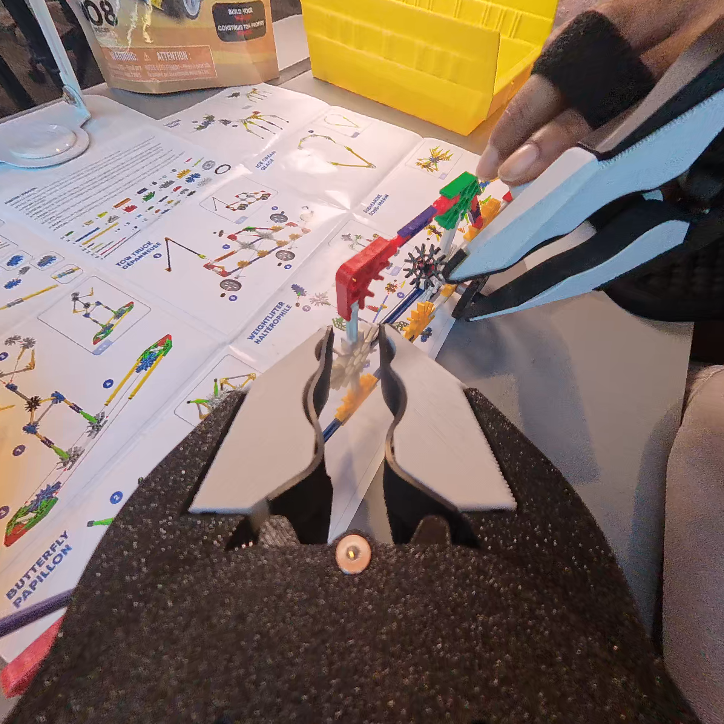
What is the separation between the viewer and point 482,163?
0.503ft

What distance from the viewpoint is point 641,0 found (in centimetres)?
11.5

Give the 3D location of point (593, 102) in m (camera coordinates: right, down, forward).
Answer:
(0.092, -0.103, 0.120)

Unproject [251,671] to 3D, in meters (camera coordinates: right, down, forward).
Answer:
(-0.015, 0.041, 0.040)

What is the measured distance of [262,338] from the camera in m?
0.240

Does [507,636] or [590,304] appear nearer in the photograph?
[507,636]

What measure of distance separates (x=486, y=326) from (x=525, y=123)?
0.491 ft

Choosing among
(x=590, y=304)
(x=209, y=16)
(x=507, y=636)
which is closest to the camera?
(x=507, y=636)

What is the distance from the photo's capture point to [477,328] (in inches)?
10.15

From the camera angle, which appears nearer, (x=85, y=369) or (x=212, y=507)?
(x=212, y=507)

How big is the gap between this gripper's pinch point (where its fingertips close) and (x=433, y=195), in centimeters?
27.0

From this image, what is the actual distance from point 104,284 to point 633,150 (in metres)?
0.342

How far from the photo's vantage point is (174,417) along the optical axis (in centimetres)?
20.5

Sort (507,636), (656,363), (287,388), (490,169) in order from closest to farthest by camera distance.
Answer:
(507,636)
(287,388)
(490,169)
(656,363)

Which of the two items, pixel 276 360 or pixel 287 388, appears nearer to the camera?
pixel 287 388

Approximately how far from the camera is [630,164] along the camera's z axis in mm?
108

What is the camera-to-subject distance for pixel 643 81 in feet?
0.370

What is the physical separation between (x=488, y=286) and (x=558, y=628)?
0.902 ft

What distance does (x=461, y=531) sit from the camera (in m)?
0.063

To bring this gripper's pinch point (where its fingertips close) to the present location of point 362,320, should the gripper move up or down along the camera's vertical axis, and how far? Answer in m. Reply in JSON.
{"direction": "up", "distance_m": 0.021}

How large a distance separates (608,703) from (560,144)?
169 millimetres

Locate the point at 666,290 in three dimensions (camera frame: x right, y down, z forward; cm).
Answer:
(26.3, -6.2, 26.2)

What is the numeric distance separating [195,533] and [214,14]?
57.9 cm

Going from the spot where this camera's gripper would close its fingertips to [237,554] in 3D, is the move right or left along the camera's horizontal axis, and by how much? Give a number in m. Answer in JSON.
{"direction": "left", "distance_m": 0.021}

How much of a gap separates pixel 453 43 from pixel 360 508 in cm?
48.3

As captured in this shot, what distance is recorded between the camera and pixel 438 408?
8.9cm

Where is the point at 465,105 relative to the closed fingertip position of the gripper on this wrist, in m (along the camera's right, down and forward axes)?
(0.129, -0.307, 0.227)
